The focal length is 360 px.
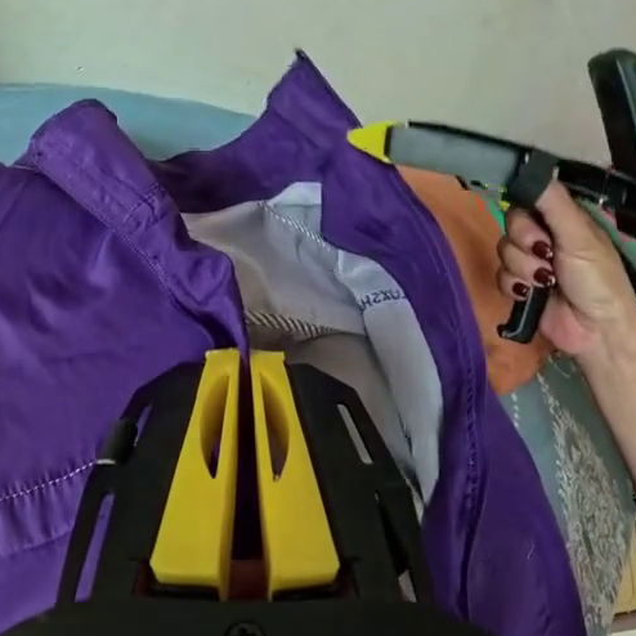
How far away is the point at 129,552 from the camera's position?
0.174ft

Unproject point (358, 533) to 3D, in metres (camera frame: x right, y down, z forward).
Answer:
(0.010, 0.043, 0.066)

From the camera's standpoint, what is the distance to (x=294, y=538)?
2.50 inches

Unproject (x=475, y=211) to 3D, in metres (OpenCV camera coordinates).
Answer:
(0.256, -0.172, 0.556)

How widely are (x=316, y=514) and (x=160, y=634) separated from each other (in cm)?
4.0

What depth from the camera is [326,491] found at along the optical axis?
2.93 inches

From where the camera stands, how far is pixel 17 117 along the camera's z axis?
0.892 feet

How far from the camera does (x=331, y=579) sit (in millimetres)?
58

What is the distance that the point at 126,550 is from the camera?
5.3 cm

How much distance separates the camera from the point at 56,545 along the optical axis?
11.4cm

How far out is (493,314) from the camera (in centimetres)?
45.5

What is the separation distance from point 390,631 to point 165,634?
0.118ft

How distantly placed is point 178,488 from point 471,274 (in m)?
0.466

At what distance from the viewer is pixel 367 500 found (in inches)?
2.91

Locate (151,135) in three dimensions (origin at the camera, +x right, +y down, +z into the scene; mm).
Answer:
(-182, -218, 365)
